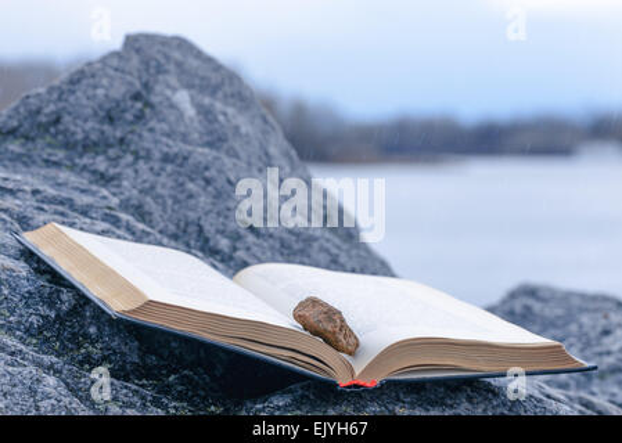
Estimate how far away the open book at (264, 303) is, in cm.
90.0
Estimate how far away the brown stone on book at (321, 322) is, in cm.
88.8
